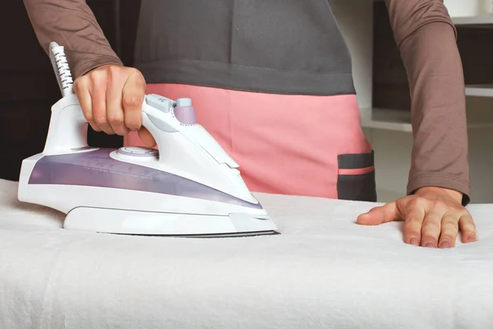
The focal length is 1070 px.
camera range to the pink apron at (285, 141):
147.4 cm
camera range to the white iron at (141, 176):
121.6 cm
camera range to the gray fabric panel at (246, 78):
146.3 cm
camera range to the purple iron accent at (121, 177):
122.3 cm
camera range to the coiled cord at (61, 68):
128.6 cm
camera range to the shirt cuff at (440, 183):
131.8 cm
